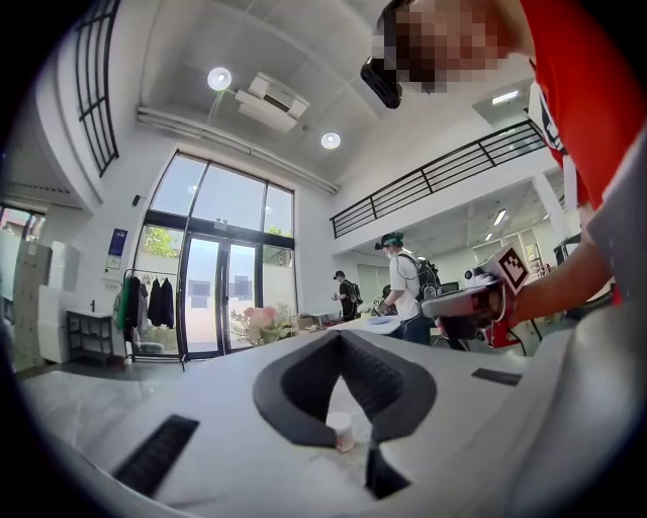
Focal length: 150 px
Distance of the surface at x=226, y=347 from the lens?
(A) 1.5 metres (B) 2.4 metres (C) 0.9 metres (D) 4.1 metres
B
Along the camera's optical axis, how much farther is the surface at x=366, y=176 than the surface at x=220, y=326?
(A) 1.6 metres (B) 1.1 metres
A
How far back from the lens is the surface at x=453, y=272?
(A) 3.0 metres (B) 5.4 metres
B
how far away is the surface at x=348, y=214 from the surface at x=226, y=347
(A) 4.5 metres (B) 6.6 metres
A
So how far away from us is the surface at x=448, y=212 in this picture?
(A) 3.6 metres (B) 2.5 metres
B
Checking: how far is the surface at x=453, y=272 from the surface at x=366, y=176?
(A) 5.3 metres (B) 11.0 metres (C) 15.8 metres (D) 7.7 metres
A
